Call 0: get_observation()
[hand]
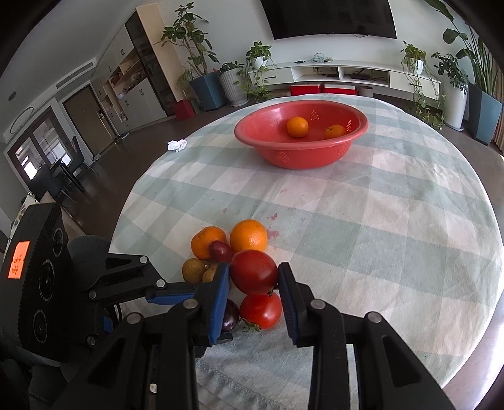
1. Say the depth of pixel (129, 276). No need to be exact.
about 14 cm
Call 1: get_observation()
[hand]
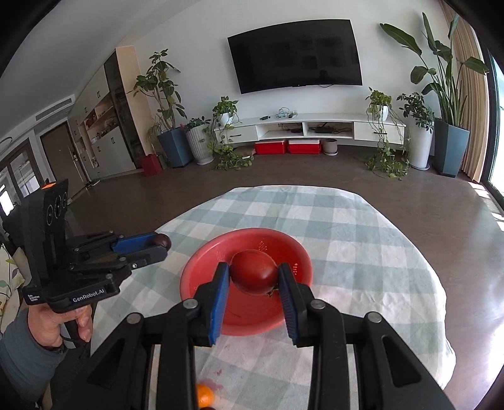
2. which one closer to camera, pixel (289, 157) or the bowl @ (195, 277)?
the bowl @ (195, 277)
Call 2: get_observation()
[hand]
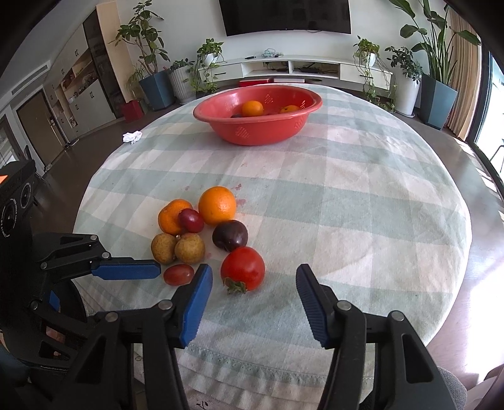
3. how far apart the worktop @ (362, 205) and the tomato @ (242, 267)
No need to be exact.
about 14 cm
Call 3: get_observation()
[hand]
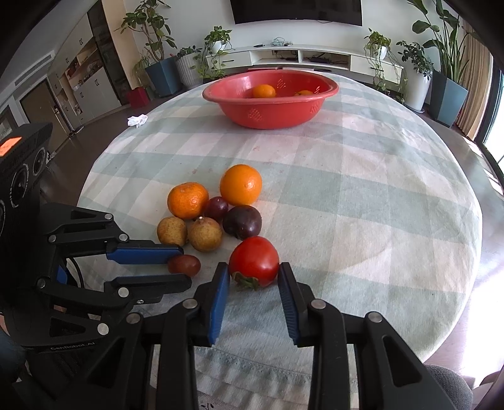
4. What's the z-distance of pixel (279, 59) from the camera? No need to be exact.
about 159 cm
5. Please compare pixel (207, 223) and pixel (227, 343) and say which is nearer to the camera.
pixel (227, 343)
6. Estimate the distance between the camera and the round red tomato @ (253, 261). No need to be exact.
about 11 cm
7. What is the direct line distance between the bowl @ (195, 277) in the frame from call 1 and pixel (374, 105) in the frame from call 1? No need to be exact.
about 189 cm
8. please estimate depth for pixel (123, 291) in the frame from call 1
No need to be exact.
about 34 cm
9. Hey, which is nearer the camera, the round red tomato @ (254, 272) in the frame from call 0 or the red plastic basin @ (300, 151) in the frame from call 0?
the round red tomato
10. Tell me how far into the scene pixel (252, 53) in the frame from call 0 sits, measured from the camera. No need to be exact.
about 157 cm
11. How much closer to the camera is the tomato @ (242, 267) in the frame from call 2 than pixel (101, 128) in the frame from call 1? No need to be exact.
286 cm
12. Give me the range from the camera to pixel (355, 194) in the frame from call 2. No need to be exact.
about 19 cm
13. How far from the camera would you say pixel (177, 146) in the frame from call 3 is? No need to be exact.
about 26 cm
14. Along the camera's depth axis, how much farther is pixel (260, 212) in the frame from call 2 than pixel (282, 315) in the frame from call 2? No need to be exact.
about 7 cm
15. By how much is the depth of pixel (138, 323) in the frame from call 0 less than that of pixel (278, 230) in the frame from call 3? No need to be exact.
9 cm
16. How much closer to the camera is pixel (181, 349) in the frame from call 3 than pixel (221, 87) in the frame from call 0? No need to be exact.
214 cm
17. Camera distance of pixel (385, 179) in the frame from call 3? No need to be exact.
about 17 cm
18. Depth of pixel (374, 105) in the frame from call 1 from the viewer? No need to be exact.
about 126 cm
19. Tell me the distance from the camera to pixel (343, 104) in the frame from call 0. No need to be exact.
about 26 cm
